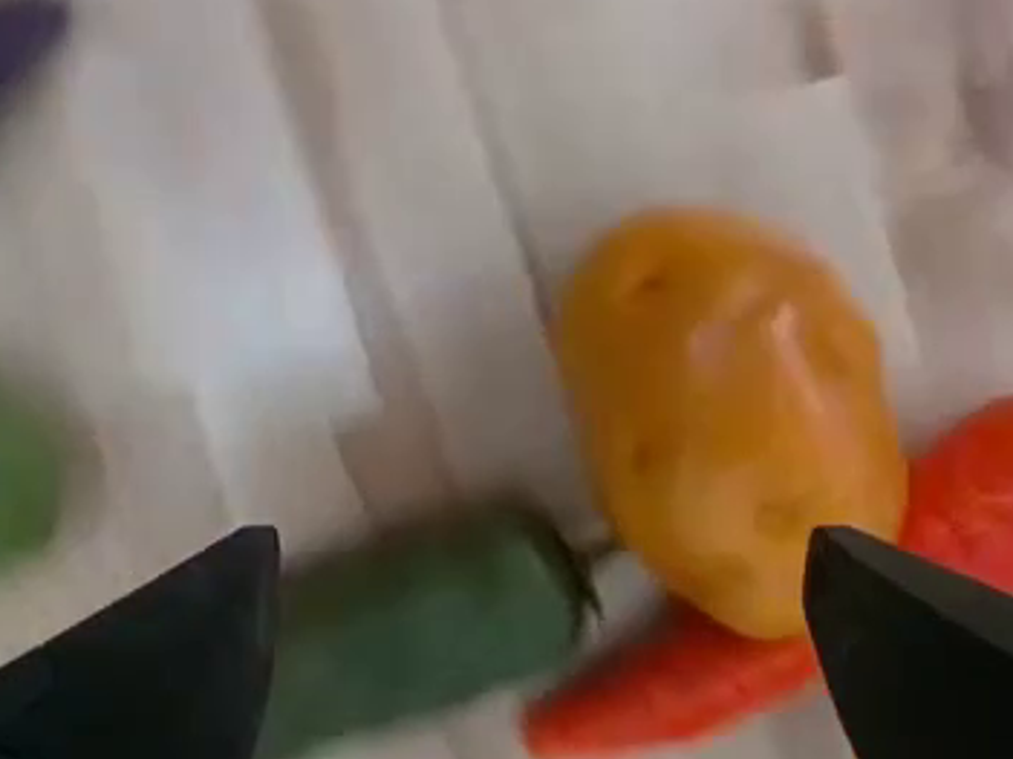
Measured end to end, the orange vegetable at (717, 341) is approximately 89 millimeters.
